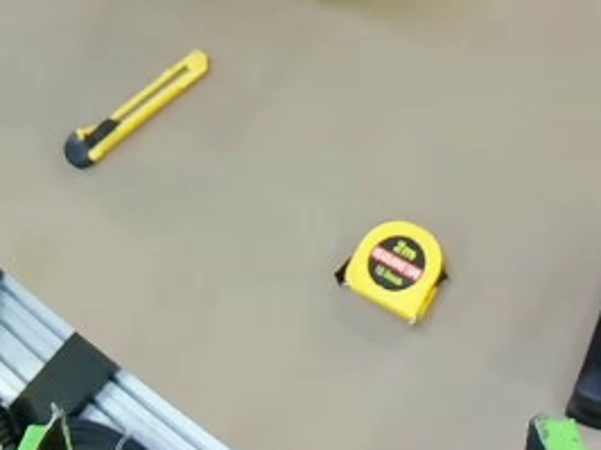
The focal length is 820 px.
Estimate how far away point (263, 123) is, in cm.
63.7
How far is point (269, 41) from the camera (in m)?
0.664
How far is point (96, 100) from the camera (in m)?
0.703
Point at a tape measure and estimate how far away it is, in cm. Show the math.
Location: (396, 265)
Edges: (360, 243), (437, 287)
Span in pixels = sqrt((437 - 360)**2 + (287 - 243)**2) = 89 px
Real span ~ 6.0 cm
Depth = focal length * real span / span in pixels = 820 * 6.0 / 89 = 55.3 cm
